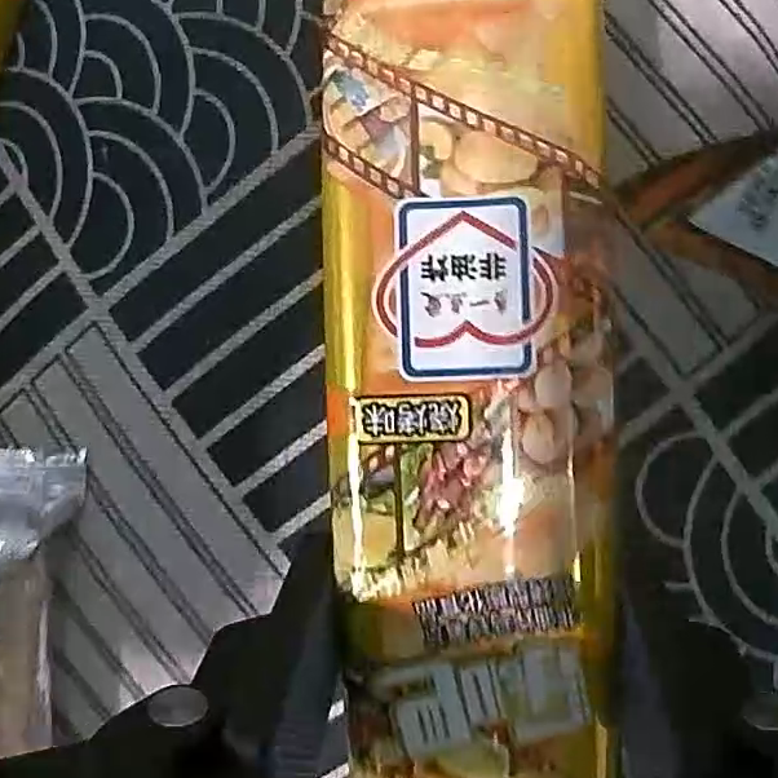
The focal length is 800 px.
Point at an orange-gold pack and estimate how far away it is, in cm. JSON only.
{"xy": [463, 23], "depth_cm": 10.1}
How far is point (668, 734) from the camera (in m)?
0.076
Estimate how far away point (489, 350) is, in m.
0.103
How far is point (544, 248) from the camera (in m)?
0.102
